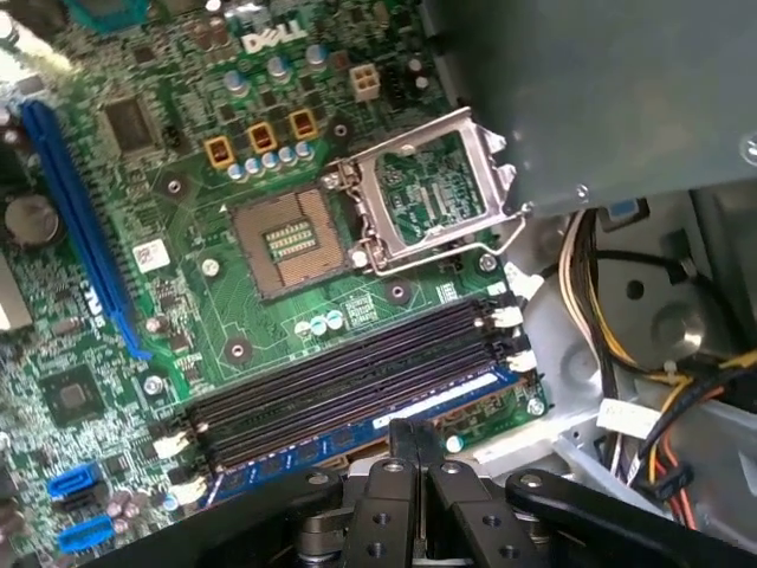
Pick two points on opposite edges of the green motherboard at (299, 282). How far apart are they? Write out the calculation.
True size ≈ 20.9 cm
Opposite edges: (14, 282), (502, 282)
Size in the image = 502 − 14 = 488 px
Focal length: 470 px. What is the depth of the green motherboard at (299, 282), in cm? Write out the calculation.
Depth = focal length × true size / size in the image = 470 × 20.9 / 488 = 20.1 cm
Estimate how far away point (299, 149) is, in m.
0.192
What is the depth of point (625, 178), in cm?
12.5
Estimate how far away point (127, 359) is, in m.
0.199
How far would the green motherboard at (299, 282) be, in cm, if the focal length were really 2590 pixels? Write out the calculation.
Depth = focal length × true size / size in the image = 2590 × 20.9 / 488 = 110.9 cm
